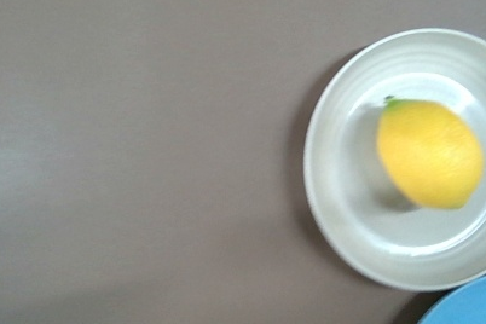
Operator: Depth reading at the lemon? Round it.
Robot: Approx. 31 cm.
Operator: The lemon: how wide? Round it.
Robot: Approx. 7 cm.
